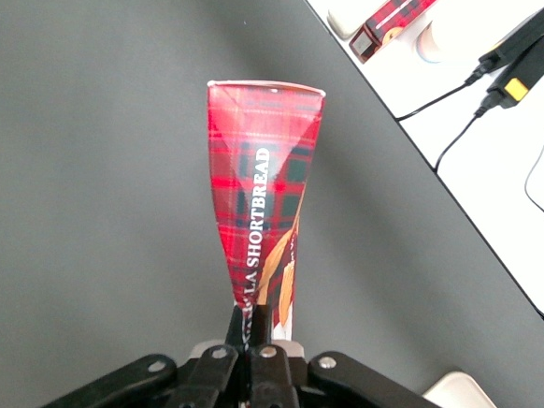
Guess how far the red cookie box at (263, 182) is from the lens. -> about 4.9 inches
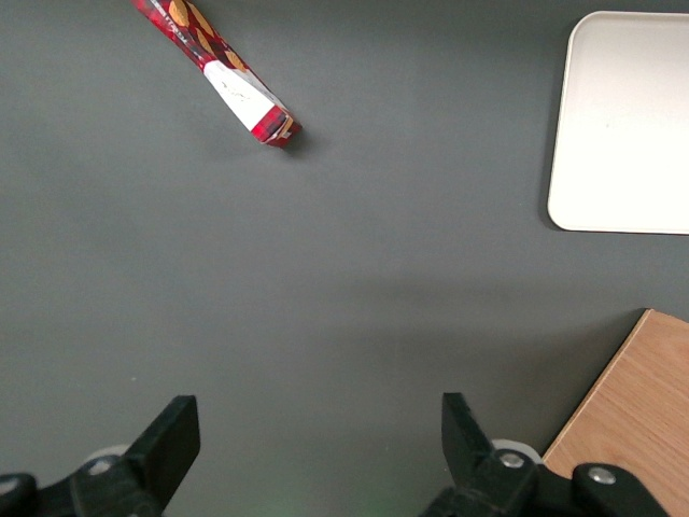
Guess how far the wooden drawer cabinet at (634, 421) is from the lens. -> about 20.3 inches
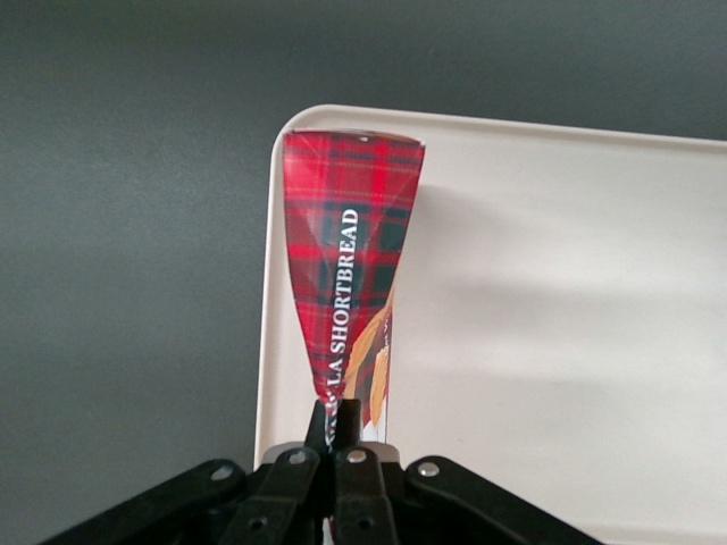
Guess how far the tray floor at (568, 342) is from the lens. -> about 11.2 inches
